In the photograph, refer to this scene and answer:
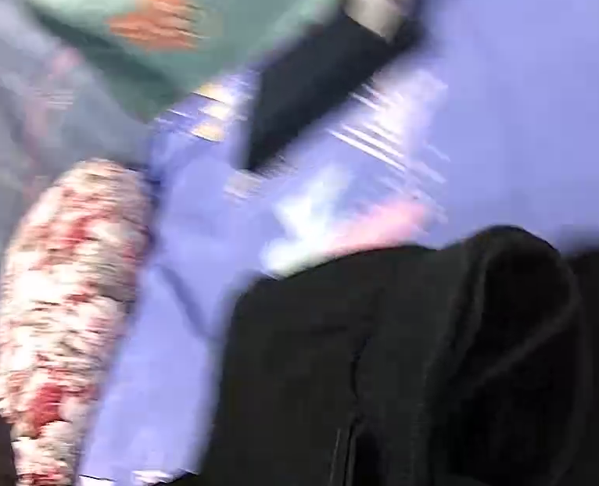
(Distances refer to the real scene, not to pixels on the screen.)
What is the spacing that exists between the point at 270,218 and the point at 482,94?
9.67 inches

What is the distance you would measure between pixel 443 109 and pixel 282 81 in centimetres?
21.0

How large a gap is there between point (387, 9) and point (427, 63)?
65 millimetres

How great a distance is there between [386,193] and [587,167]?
0.164 m

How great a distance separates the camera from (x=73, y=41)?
0.691 metres

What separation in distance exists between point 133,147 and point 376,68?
1.805 feet

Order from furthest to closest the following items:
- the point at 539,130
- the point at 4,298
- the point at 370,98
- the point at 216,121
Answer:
the point at 4,298
the point at 216,121
the point at 370,98
the point at 539,130

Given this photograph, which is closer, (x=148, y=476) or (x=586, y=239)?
(x=586, y=239)

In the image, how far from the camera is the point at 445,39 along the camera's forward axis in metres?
0.396

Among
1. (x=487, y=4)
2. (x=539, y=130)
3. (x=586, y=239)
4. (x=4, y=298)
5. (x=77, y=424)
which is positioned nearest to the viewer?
(x=586, y=239)

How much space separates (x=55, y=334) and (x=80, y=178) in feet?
0.884

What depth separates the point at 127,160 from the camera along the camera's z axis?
84.8 cm

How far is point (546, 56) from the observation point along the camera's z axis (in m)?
0.298

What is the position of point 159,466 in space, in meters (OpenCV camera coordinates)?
(-0.153, 0.221, 0.444)

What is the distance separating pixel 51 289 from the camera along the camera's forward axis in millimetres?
719

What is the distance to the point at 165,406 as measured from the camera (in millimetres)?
495

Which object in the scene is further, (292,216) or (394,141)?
(292,216)

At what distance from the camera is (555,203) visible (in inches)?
9.36

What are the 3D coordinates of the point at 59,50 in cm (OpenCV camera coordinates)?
(-39.7, -32.0, 66.8)

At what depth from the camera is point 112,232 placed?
74.8 centimetres

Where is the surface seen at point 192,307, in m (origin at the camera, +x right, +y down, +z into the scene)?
(-0.125, 0.071, 0.549)

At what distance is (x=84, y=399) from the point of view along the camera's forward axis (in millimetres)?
626
